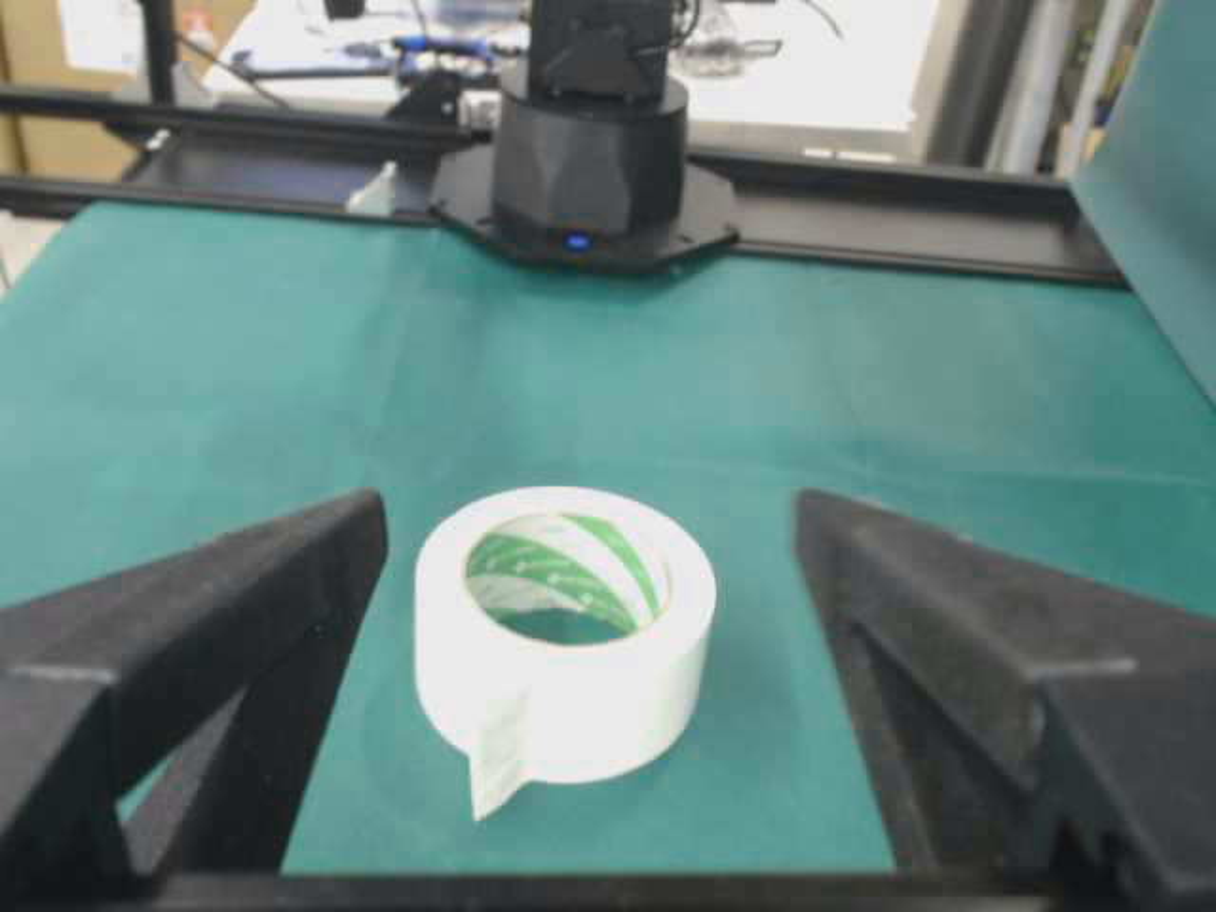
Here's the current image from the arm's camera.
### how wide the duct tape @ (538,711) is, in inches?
About 4.3 inches across.

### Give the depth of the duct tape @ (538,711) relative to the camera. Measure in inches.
Somewhere near 15.9 inches.

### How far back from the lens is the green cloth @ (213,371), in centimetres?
That's 63.0 centimetres.

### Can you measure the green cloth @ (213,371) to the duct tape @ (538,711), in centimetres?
The distance is about 31.6 centimetres.

